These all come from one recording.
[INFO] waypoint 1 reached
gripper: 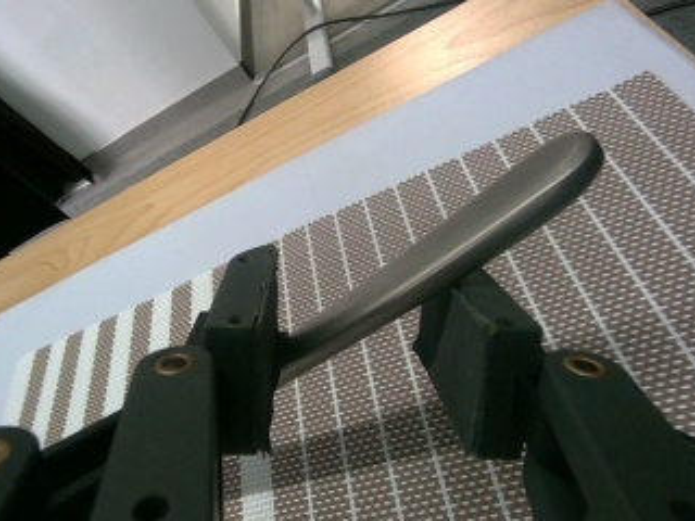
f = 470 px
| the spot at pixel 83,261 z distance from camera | 29.9 cm. |
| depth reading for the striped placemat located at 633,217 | 14.1 cm. |
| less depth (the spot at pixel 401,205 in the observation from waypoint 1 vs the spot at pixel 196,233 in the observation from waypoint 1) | The spot at pixel 401,205 in the observation from waypoint 1. |
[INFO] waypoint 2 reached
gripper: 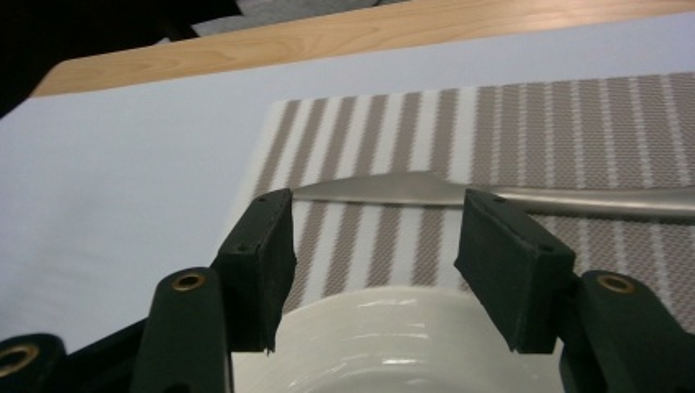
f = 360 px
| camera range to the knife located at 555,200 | 16.8 cm. |
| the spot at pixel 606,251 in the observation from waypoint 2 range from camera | 15.2 cm. |
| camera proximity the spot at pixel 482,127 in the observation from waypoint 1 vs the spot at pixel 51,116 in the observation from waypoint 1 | The spot at pixel 482,127 in the observation from waypoint 1. |
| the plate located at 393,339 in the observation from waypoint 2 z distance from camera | 14.5 cm. |
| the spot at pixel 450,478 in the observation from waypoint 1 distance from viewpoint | 12.4 cm. |
